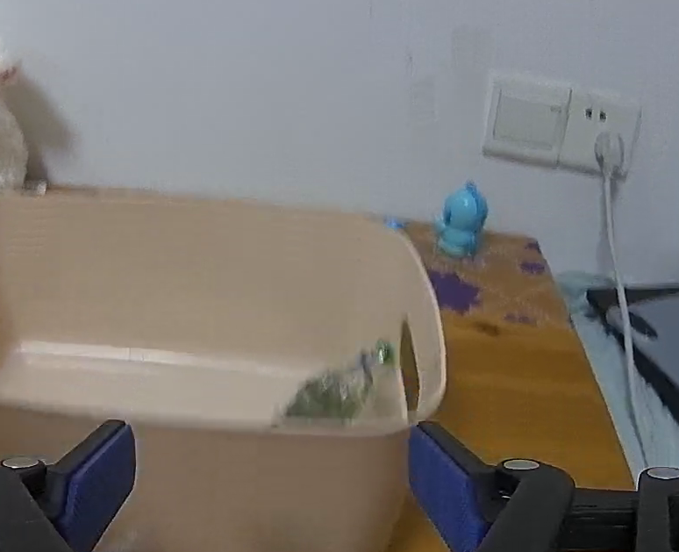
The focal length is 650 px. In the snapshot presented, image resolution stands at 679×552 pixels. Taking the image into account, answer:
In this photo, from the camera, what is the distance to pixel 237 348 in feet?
1.465

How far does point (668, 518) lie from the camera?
0.249 feet

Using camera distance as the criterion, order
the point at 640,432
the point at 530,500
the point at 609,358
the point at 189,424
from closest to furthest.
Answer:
the point at 530,500
the point at 189,424
the point at 640,432
the point at 609,358

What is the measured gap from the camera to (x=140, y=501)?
0.819ft

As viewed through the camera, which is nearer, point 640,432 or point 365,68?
point 640,432

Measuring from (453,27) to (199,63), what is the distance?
10.78 inches

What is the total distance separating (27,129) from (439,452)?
739mm

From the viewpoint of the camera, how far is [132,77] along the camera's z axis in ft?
2.230

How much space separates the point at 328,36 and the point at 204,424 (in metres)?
0.525

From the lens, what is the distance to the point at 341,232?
0.411m

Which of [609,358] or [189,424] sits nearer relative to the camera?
[189,424]

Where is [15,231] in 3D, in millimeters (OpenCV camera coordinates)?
(-218, -31, 404)

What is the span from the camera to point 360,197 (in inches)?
28.90

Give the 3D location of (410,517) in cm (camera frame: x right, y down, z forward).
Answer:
(4.1, 13.5, 34.9)

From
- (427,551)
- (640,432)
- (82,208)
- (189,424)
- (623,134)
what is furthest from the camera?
(623,134)

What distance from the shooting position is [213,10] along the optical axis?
0.644 metres

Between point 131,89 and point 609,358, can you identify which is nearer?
point 609,358

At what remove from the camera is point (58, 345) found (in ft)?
1.450

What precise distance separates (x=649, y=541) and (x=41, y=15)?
0.762 metres

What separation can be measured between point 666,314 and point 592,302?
0.087m

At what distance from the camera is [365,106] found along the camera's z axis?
687 millimetres

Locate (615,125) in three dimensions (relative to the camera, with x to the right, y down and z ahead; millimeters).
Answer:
(310, -167, 672)

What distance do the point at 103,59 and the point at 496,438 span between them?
1.857 ft
